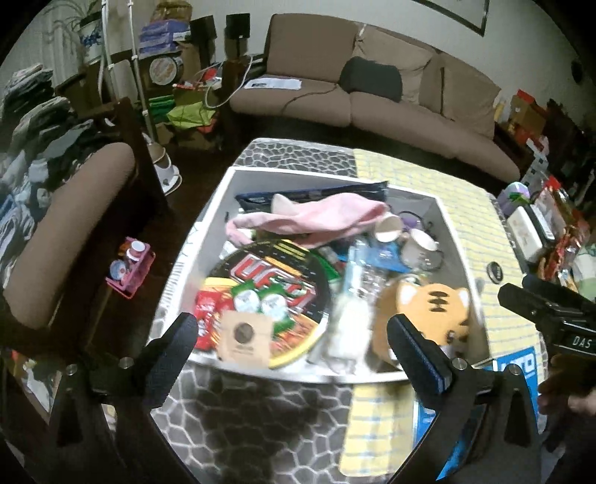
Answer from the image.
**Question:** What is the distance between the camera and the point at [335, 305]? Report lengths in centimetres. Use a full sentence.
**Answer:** The point at [335, 305] lies at roughly 26.7 cm from the camera.

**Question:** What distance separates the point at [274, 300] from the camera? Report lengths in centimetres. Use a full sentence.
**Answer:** Judging by eye, the point at [274, 300] is 25.6 cm from the camera.

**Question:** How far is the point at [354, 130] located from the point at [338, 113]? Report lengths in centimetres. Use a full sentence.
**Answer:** The point at [338, 113] lies at a distance from the point at [354, 130] of about 11.8 cm.

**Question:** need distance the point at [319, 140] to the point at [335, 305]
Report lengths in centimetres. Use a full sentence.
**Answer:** Measured point to point, the point at [319, 140] and the point at [335, 305] are 100.6 cm apart.

